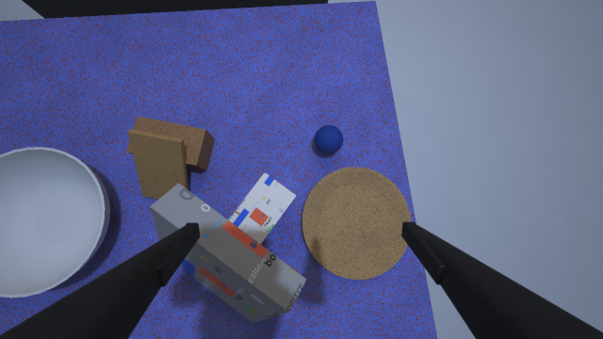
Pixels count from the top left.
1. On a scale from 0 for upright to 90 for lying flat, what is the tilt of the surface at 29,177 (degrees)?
45°
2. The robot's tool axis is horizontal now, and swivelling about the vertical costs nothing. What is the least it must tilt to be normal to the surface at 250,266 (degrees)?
60°
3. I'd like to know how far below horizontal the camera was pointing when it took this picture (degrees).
80°
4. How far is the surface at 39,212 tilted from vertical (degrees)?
87°
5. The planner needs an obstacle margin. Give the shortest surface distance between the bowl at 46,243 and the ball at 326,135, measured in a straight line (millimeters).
260 millimetres
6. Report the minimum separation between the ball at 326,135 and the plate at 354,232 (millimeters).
24 millimetres
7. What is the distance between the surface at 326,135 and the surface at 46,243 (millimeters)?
380 millimetres
